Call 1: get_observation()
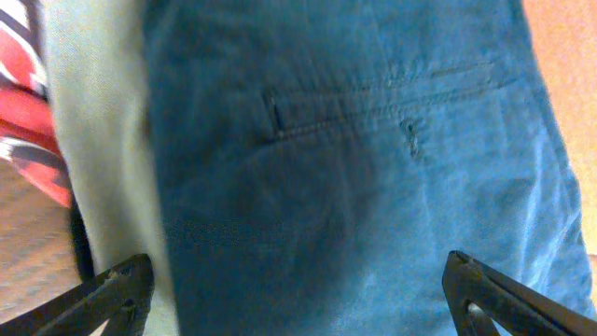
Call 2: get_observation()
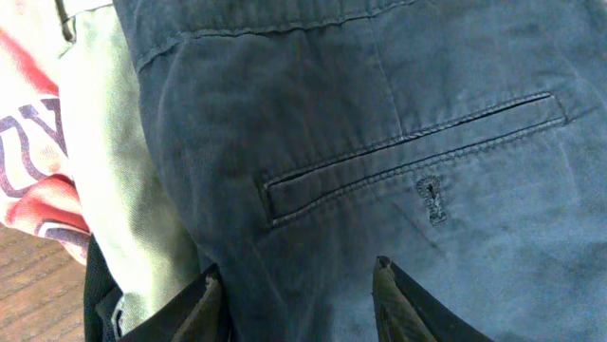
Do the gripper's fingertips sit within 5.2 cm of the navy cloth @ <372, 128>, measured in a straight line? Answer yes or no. no
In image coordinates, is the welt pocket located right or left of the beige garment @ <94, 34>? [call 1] right
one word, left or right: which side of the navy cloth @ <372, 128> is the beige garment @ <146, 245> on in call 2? left
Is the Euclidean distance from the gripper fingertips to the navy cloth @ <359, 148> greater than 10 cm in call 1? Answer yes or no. no
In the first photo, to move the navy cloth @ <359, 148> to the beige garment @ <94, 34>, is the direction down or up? up
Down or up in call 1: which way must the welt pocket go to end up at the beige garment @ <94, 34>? up
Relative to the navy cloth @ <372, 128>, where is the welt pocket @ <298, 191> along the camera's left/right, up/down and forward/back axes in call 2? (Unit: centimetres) left: 3.0; down: 2.4; back: 1.3
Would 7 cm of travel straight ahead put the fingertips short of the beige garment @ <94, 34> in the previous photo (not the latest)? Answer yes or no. no
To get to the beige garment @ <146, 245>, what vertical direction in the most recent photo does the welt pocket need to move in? down
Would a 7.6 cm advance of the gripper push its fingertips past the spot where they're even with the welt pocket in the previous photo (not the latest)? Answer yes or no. yes
